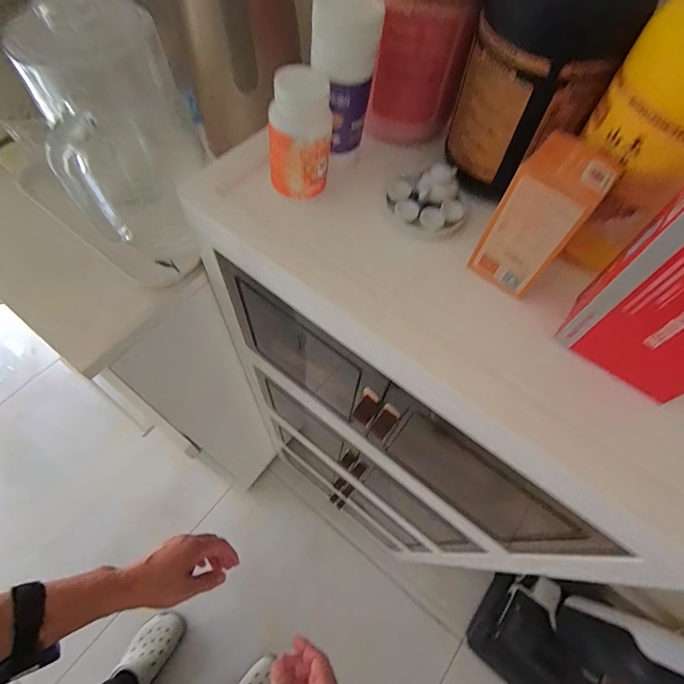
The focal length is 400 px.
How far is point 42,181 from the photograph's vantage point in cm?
48.6

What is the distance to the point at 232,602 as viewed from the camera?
4.105 ft

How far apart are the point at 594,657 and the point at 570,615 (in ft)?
0.338

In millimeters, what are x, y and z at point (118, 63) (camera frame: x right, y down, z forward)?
(-159, -199, 284)

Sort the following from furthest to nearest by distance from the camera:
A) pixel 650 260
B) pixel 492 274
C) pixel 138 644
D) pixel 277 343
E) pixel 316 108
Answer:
pixel 138 644, pixel 277 343, pixel 492 274, pixel 316 108, pixel 650 260

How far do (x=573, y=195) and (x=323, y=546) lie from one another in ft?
4.362

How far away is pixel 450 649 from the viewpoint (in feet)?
3.786

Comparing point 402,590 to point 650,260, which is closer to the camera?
point 650,260

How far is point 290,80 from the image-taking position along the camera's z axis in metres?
0.287

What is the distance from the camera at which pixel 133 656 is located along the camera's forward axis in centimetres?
107.7

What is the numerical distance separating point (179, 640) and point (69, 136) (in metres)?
1.335

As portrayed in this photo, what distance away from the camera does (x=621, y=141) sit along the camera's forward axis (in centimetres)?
26.0

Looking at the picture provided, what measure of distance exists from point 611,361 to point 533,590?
1.125 m

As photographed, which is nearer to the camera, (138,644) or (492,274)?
(492,274)

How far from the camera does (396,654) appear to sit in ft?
3.850

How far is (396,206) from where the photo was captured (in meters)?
0.348

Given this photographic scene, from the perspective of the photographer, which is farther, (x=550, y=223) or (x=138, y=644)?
(x=138, y=644)

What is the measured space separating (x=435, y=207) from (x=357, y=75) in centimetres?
12.0

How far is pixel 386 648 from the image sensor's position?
1184mm

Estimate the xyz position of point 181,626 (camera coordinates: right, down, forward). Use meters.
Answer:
(-0.462, 0.817, 1.142)

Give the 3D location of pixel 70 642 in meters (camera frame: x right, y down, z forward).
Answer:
(-0.777, 0.860, 1.137)

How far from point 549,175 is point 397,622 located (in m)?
1.355

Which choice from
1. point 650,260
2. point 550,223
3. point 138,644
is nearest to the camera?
point 650,260
